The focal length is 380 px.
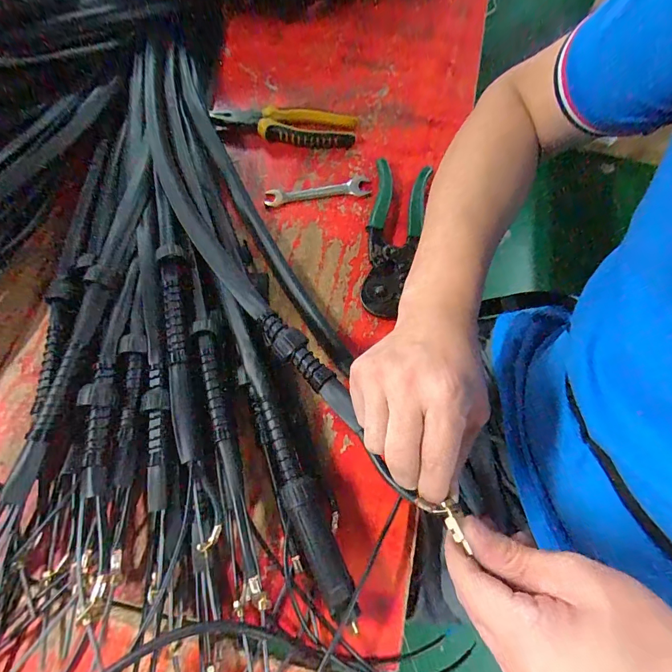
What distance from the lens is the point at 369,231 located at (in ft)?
1.504

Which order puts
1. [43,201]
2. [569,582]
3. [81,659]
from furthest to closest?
[43,201] > [81,659] > [569,582]

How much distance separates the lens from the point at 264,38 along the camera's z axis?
558mm

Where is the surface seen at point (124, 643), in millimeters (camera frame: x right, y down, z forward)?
(-170, 247, 310)

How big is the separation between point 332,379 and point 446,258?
13.7 cm

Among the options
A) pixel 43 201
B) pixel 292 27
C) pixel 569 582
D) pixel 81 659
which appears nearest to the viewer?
pixel 569 582

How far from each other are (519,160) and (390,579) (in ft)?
1.256

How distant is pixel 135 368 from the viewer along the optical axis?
34.5cm

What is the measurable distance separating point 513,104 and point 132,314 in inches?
15.48

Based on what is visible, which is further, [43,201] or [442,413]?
[43,201]

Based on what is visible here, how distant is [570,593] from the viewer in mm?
208

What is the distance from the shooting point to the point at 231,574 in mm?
327

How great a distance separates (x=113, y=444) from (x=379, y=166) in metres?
0.435

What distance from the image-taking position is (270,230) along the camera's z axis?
46.3 cm

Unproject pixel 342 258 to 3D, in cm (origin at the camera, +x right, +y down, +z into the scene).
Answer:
(0.8, -9.2, 45.4)

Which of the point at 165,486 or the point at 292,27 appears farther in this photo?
the point at 292,27

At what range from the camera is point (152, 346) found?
35.3 centimetres

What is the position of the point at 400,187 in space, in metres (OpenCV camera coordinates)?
(0.083, -0.191, 0.490)

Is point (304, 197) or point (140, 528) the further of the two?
point (304, 197)

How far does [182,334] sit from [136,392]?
64mm

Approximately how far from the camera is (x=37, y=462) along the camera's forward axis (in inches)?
13.00

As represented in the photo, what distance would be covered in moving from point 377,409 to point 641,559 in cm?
28.2

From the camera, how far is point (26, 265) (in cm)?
41.5
